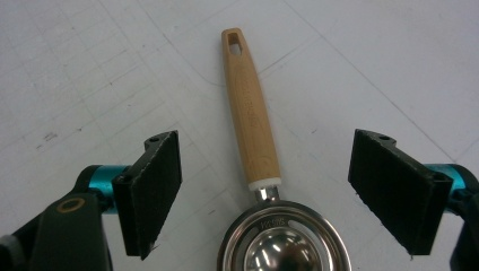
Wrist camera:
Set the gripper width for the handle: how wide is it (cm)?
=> 2.3 cm
